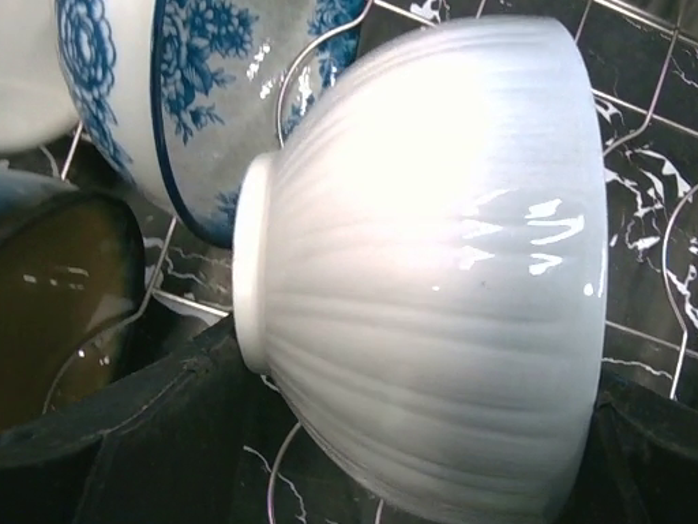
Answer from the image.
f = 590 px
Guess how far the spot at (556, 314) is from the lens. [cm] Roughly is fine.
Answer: It's about 8 cm away.
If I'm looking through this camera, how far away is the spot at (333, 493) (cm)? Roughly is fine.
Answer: Its depth is about 25 cm.
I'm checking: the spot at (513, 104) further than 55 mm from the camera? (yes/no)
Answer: yes
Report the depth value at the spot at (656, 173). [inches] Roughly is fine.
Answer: 11 in or so.
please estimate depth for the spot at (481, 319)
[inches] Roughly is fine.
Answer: 3 in from the camera.
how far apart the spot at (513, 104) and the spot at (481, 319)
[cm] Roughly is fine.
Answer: Somewhere around 3 cm.
